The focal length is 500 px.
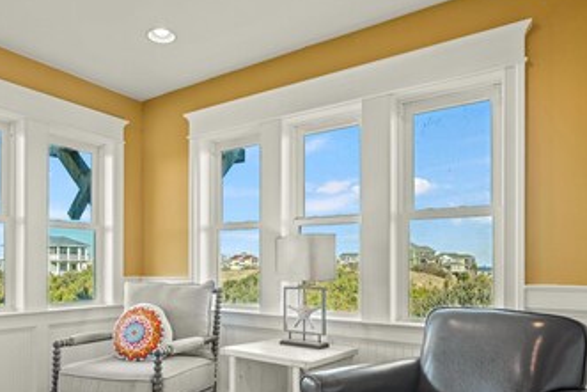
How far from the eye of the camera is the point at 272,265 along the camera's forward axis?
3.51 m

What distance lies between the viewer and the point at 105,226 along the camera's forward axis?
3.93 m

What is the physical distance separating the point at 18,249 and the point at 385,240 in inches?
96.2

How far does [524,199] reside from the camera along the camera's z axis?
2674mm

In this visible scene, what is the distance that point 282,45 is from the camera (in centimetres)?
345

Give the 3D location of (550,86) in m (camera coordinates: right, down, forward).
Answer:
(1.23, -0.51, 2.71)

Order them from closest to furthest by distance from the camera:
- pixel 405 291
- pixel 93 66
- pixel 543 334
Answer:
pixel 543 334
pixel 405 291
pixel 93 66

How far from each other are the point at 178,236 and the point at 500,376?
2.66 m

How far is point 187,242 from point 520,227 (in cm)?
236

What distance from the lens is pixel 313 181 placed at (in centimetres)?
350

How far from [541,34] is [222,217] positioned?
7.56 feet

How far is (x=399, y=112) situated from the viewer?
3167 mm

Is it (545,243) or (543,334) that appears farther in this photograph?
(545,243)

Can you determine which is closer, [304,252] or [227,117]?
[304,252]

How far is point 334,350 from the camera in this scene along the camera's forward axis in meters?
2.79

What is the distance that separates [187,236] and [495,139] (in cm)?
227

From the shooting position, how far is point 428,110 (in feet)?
10.3

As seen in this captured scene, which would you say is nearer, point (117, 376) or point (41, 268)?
point (117, 376)

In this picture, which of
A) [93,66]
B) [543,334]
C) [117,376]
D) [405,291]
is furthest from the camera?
[93,66]

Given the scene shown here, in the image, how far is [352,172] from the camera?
132 inches

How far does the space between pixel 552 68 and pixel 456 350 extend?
147 centimetres

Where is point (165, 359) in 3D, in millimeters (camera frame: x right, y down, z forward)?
(-805, 1026, 2957)

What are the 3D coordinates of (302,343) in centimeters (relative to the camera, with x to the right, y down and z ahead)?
(4, 88, 288)
